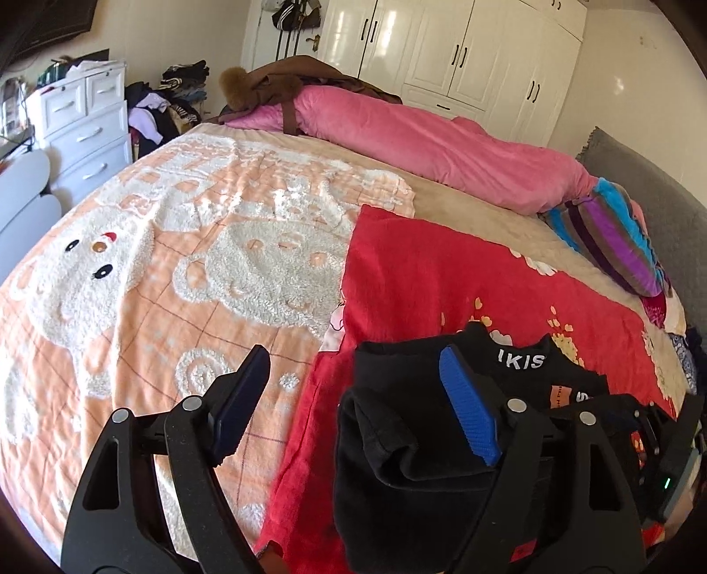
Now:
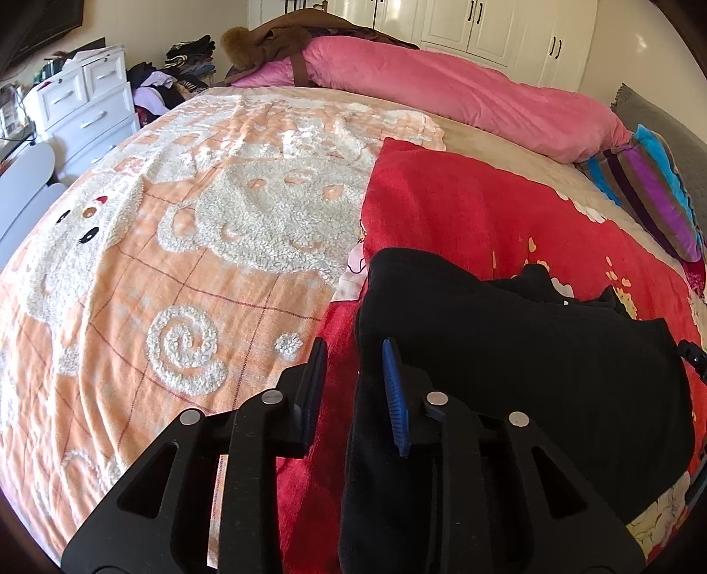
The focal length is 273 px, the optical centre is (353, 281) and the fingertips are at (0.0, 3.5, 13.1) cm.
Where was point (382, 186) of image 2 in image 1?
[357, 258]
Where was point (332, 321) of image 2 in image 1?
[320, 365]
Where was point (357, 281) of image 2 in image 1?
[337, 337]
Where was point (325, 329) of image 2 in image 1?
[315, 371]
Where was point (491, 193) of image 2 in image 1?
[448, 259]
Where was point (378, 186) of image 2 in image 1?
[354, 259]
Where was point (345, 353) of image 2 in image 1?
[330, 388]
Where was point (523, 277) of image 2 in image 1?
[464, 333]
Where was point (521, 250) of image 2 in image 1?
[468, 308]
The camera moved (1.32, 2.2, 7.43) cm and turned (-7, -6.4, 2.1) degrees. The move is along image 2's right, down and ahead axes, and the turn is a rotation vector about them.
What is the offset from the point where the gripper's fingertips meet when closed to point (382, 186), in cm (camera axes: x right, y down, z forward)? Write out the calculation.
In image 1: (357, 258)
Lens distortion: too large to triangulate
Depth by eye ~ 24.9 cm
Right of the camera ~ 2.7 cm
Down from the camera ~ -9.2 cm
From the fingertips = (right, down, depth) - fingertips = (2.7, -9.2, 24.9) - (0.0, 3.5, 13.1) = (2.7, -12.7, 11.8) cm
Between the fingers? no
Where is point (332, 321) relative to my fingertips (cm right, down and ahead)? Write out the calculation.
In image 1: (320, 365)
Lens distortion: too large to triangulate
Depth by eye ~ 17.6 cm
Right of the camera = (x - centre x) * depth / focal length = (332 - 353) * 17.6 / 273 = -1.4 cm
Down from the camera = (y - centre y) * depth / focal length = (321 - 281) * 17.6 / 273 = 2.6 cm
From the fingertips = (right, down, depth) - fingertips = (-1.4, 2.6, 17.6) - (0.0, 3.5, 13.1) = (-1.4, -0.9, 4.5) cm
Between the fingers? no
